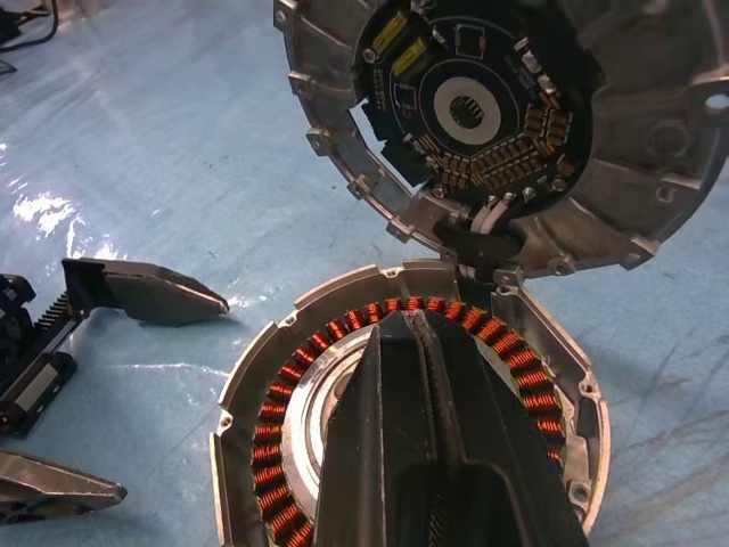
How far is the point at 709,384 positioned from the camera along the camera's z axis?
12.6 centimetres

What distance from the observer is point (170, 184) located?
0.974 feet

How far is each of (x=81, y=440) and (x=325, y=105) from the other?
0.161m

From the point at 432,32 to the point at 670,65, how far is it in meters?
0.043

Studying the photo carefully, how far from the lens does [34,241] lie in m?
0.302

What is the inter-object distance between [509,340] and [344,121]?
0.236 feet

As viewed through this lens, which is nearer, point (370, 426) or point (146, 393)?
point (370, 426)

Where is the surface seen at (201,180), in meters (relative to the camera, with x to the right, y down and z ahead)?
(-0.101, -0.060, 0.287)

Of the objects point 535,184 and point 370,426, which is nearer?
point 370,426

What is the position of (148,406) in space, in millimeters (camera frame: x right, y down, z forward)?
(-84, 52, 177)

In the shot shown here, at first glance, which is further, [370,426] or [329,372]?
[329,372]

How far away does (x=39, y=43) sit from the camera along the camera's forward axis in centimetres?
61.9

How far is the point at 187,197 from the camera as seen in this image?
278 mm

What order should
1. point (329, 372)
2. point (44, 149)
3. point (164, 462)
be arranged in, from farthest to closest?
point (44, 149) > point (164, 462) > point (329, 372)

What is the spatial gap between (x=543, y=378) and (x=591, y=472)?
0.074ft

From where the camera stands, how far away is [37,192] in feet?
1.163

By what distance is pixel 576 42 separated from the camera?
2.83 inches

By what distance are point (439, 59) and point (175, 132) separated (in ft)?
1.018

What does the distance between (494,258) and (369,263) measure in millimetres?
81

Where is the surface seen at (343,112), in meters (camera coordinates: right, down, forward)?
(-0.004, -0.041, 0.113)

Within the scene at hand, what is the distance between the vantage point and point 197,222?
255mm

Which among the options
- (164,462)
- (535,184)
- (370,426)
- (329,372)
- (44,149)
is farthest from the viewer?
(44,149)

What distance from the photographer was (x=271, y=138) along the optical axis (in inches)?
11.68
